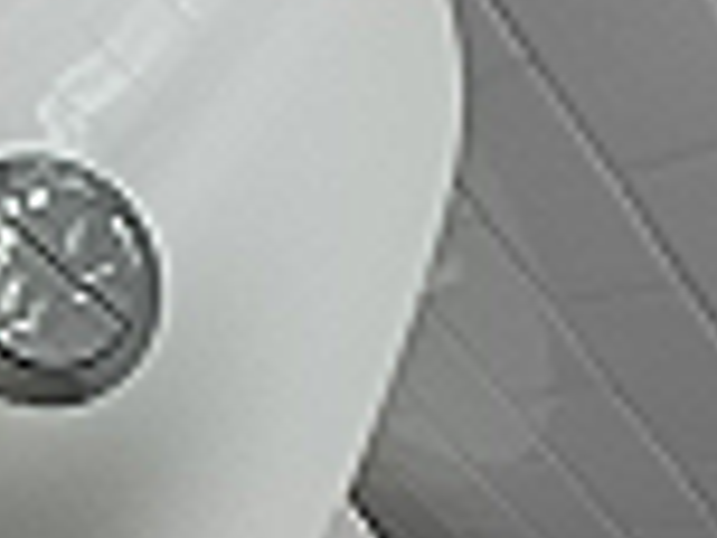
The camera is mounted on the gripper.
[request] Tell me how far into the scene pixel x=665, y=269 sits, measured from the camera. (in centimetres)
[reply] 49.0 centimetres
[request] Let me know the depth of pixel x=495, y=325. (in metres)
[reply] 0.575 metres
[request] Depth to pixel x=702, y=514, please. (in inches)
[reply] 25.3 inches
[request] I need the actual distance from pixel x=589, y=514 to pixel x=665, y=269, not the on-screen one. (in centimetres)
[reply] 28.8 centimetres
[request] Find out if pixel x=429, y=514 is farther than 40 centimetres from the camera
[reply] yes
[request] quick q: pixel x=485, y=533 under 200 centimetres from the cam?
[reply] yes
